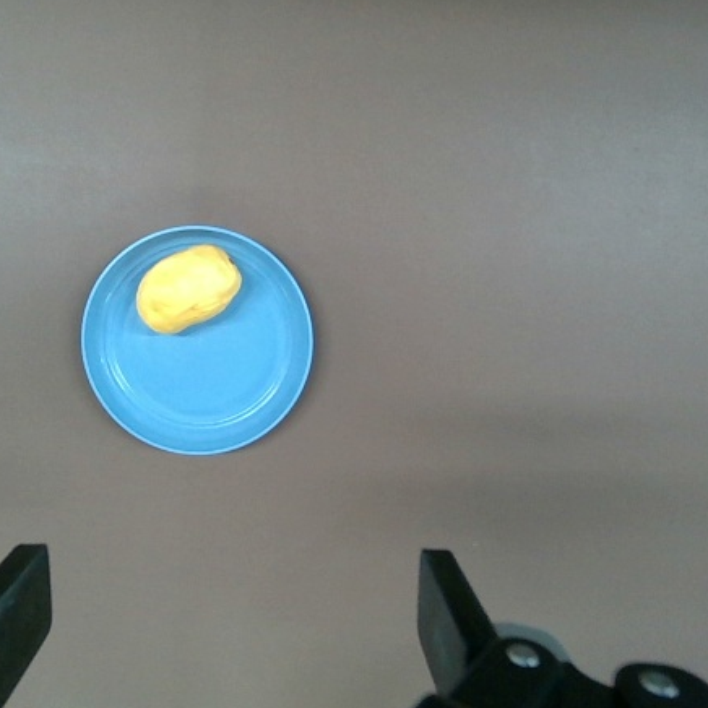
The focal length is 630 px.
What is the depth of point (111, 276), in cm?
53.9
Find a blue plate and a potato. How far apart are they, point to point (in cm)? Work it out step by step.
Blue plate: at (231, 392), depth ≈ 56.1 cm
Potato: at (187, 289), depth ≈ 51.0 cm
Difference in the image plane ≈ 9.3 cm
Depth difference = 56.1 - 51.0 = 5.1 cm
Straight-line distance = sqrt(difference in the image plane^2 + depth difference^2) = sqrt(9.3^2 + 5.1^2) = 10.6 cm
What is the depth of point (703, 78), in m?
0.54
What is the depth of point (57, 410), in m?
0.57
